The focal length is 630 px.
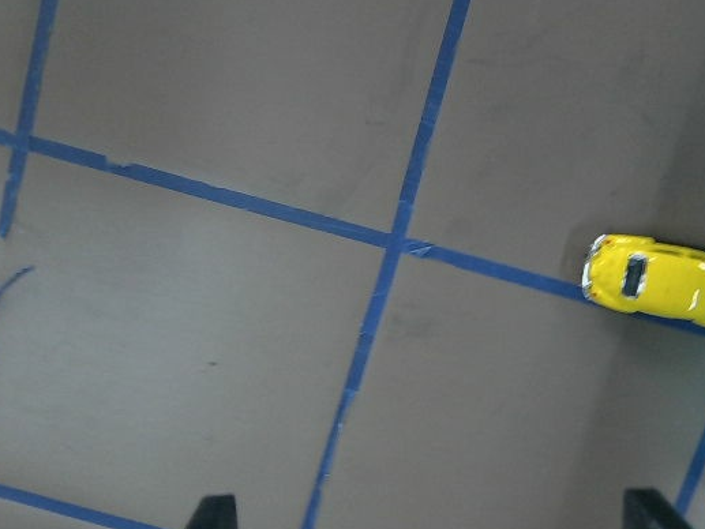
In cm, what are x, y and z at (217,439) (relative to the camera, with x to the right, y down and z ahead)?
(-9.1, 11.9, 43.2)

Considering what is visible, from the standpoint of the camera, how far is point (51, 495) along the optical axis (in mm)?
446

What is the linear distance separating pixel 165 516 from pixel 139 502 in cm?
2.0

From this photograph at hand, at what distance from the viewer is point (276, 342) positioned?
41.9 cm

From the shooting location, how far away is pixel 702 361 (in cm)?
40.3

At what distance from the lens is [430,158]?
394mm

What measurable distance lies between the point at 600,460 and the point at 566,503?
0.126ft

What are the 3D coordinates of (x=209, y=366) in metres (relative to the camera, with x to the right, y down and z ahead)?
(-0.095, 0.068, 0.424)

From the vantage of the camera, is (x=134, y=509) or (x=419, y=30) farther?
(x=134, y=509)

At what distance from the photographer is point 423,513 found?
0.430m

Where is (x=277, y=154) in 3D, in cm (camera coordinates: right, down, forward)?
(-4.7, -6.9, 40.1)

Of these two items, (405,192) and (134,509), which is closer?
(405,192)

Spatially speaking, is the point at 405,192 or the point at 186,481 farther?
the point at 186,481

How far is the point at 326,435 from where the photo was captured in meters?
0.426

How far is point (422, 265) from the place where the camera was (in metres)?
0.405

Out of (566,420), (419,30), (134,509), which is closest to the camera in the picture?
(419,30)

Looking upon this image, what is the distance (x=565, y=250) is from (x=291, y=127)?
191 millimetres

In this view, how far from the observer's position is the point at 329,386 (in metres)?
0.421

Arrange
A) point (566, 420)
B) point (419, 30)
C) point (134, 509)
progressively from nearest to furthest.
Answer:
point (419, 30), point (566, 420), point (134, 509)

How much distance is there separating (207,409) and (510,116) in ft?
0.903

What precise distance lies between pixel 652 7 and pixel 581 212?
0.421 ft

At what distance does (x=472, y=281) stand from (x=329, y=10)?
0.623 feet

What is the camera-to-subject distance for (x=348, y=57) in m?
0.389
